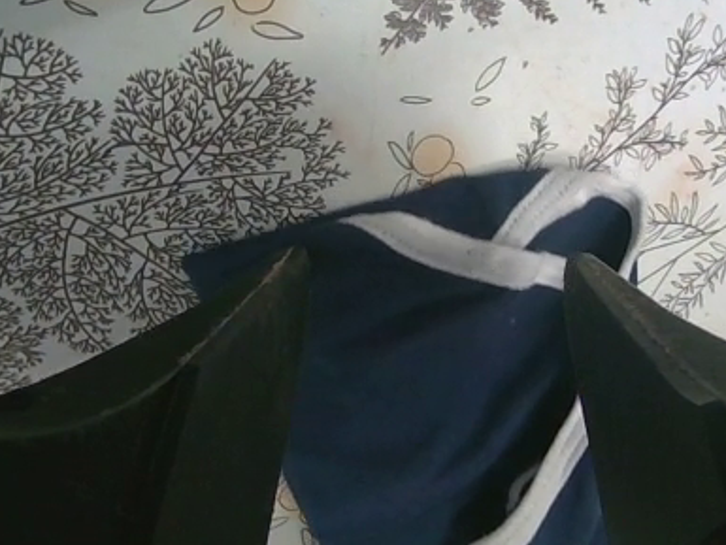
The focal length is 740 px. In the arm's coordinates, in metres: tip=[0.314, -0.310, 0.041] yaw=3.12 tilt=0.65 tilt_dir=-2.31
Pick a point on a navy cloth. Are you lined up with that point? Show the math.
Navy cloth: pixel (438, 396)
Spot straight below the gripper: (400, 232)
Offset right in the image ~ 0.008 m
Offset up in the image ~ -0.045 m
Image right, in the arm's axes = (cos(yaw), sin(yaw)) = (cos(3.12), sin(3.12)) = (-1.000, 0.022)
Image up, in the arm's axes = (-sin(yaw), cos(yaw)) = (-0.022, -1.000)
Move = offset right * image right + offset up * image up = 0.008 * (-1.000, 0.022) + (-0.045) * (-0.022, -1.000) = (-0.007, 0.045) m
New position = tip + move = (0.314, -0.310) + (-0.007, 0.045) = (0.307, -0.265) m
Length of the move = sqrt((-0.007)**2 + 0.045**2) = 0.046 m
Lined up (within 0.02 m)? 0.046 >= 0.02, so no
